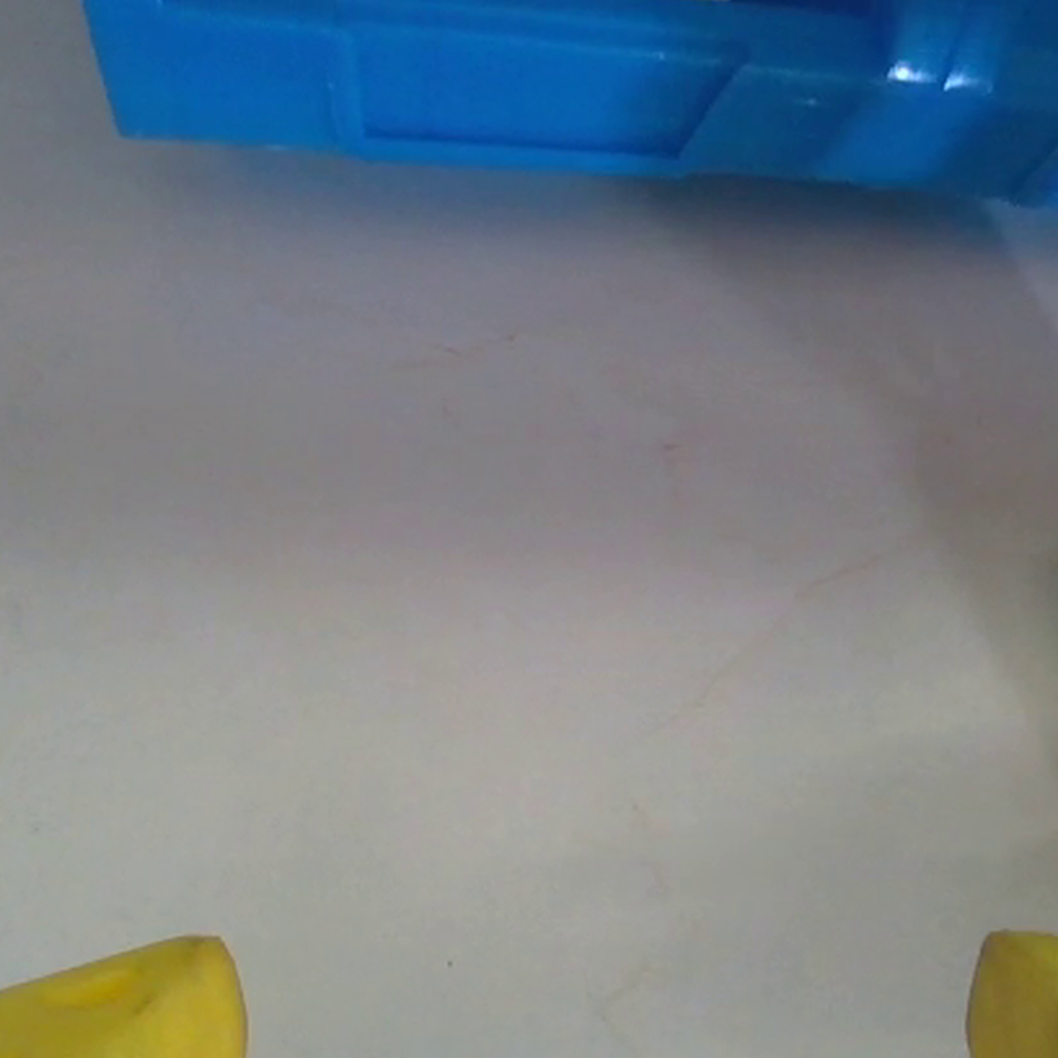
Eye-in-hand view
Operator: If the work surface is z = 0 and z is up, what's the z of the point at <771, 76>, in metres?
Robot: Its height is 0.054 m.
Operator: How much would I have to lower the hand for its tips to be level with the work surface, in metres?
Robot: I'd estimate 0.106 m.
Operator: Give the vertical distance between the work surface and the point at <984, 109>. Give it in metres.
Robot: Its height is 0.052 m.
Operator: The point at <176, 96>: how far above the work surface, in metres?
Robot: It's 0.037 m up.
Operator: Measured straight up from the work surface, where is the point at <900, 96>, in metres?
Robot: It's 0.053 m up.
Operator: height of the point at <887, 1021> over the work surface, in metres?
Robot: Its height is 0.000 m.
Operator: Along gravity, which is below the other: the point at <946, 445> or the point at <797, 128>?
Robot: It's the point at <946, 445>.
